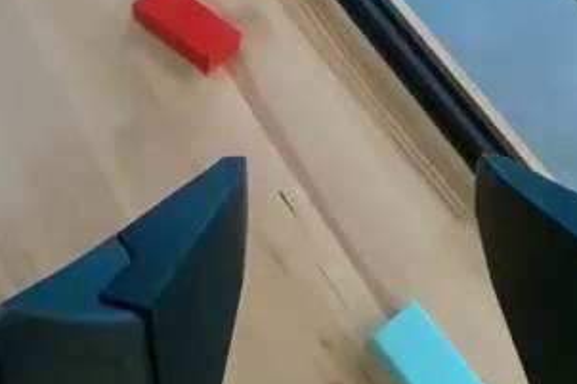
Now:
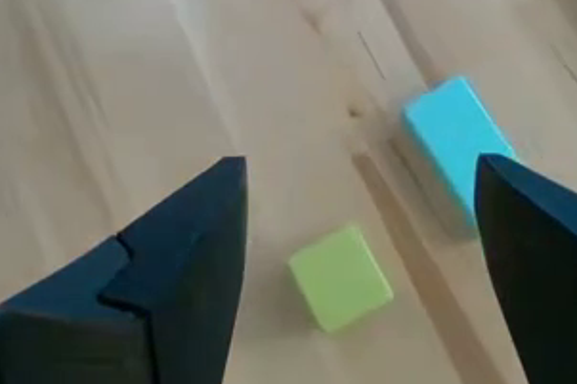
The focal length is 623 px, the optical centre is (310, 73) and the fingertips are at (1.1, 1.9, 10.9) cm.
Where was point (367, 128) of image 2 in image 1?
[338, 356]
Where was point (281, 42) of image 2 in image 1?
[251, 279]
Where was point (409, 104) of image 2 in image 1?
[374, 330]
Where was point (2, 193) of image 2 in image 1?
out of view
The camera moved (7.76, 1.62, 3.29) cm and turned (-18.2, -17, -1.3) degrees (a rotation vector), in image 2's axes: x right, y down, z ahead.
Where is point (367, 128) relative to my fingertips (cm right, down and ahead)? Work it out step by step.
In image 1: (338, 356)
Lens distortion: small
With the camera's turn undone = (338, 356) rotated by (18.2, 17, 1.3) degrees = (518, 151)
Parallax in x = 518 - 367 = 151 px
Pixels from centre = 518 - 310 = 208 px
Depth = (focal length × move right - pixels from centre × move ahead) / parallax = (623 × 7.76 - 208 × 3.29) / 151 = (4834.48 - 684.32) / 151 = 4150.16 / 151 = 27.5 cm
Right of the camera = (x - centre x) × depth / focal length = (367 - 310) × 27.5 / 623 = 2.5 cm
Down from the camera = (y - centre y) × depth / focal length = (128 - 73) × 27.5 / 623 = 2.4 cm
From the fingertips = (right, down, depth) - fingertips = (2.5, 2.4, 27.5) - (1.1, 1.9, 10.9) = (1.4, 0.5, 16.6) cm
Between the fingers? no
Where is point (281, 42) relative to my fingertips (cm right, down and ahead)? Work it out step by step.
In image 1: (251, 279)
Lens distortion: small
With the camera's turn undone = (251, 279) rotated by (18.2, 17, 1.3) degrees = (435, 75)
Parallax in x = 435 - 281 = 154 px
Pixels from centre = 435 - 310 = 125 px
Depth = (focal length × move right - pixels from centre × move ahead) / parallax = (623 × 7.76 - 125 × 3.29) / 154 = (4834.48 - 411.25) / 154 = 4423.23 / 154 = 28.7 cm
Right of the camera = (x - centre x) × depth / focal length = (281 - 310) × 28.7 / 623 = -1.3 cm
Down from the camera = (y - centre y) × depth / focal length = (42 - 73) × 28.7 / 623 = -1.4 cm
From the fingertips = (right, down, depth) - fingertips = (-1.3, -1.4, 28.7) - (1.1, 1.9, 10.9) = (-2.4, -3.3, 17.8) cm
Between the fingers? no
